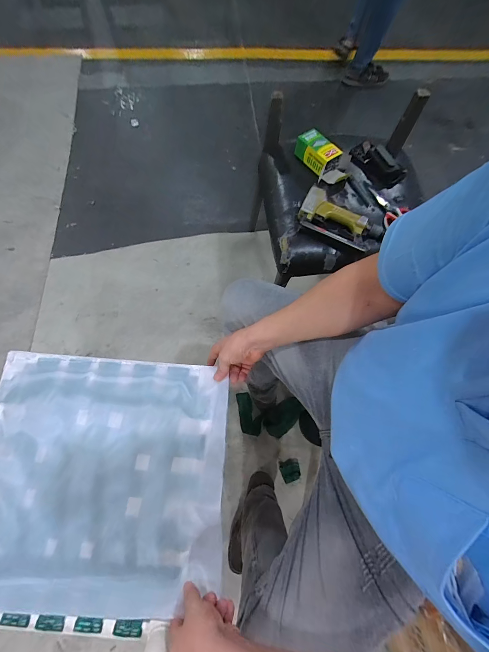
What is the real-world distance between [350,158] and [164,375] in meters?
0.768

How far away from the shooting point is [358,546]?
0.400m

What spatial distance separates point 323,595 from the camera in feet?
1.270

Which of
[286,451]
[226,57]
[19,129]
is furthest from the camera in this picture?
[226,57]

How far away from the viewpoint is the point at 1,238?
1.220 m

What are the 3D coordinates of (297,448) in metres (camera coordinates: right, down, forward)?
(0.179, 0.419, 0.926)

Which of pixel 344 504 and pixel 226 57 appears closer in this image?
pixel 344 504

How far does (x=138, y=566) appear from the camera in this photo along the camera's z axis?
0.470 m

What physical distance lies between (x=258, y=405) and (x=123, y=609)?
0.610 m

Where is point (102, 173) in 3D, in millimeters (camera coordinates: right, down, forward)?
(-683, -730, 1314)

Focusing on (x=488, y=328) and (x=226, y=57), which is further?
(x=226, y=57)

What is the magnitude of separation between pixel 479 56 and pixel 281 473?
8.409 ft

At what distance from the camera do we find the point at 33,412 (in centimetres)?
55.3

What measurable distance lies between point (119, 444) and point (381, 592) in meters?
0.492

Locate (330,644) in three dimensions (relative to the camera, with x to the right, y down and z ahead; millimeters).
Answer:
(116, 432, 364)

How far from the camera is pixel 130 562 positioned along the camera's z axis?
1.546 feet

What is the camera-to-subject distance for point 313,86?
1.427m

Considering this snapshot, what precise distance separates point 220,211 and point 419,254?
46.25 inches

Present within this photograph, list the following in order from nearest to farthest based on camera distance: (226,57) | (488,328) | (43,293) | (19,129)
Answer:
(488,328)
(43,293)
(19,129)
(226,57)

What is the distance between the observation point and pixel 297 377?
0.530 metres

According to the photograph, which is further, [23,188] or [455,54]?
[455,54]

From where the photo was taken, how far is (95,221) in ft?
4.242

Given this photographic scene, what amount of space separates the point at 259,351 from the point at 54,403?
439mm
